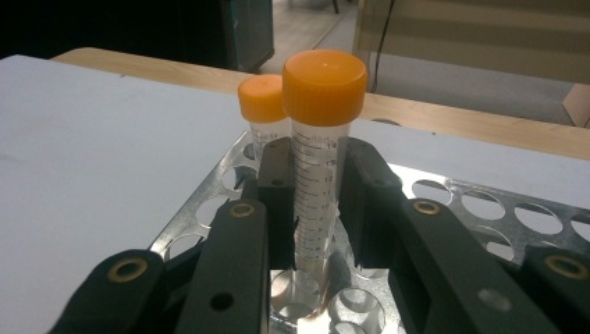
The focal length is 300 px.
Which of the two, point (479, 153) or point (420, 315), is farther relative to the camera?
point (479, 153)

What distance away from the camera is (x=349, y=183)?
87 millimetres

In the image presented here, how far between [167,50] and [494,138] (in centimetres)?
136.5

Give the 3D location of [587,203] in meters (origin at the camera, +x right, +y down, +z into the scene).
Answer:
(0.241, 0.030, 0.247)

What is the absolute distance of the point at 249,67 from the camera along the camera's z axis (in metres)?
1.749

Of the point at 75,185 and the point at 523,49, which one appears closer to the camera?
the point at 75,185

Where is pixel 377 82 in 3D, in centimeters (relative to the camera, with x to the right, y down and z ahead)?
(51.3, -52.1, 187.0)

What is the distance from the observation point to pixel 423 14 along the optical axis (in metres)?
1.231

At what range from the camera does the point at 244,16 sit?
1535 millimetres

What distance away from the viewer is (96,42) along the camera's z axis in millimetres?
1134

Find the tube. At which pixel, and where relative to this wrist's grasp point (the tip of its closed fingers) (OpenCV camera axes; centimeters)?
(315,181), offset (-0.3, -0.2, -2.8)

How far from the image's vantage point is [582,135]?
34.4 centimetres

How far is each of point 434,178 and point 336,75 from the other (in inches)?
4.41

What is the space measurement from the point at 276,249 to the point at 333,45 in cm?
257.0

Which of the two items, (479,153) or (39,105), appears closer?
(479,153)

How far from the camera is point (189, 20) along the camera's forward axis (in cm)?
131.2

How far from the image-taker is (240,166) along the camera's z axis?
0.163 metres
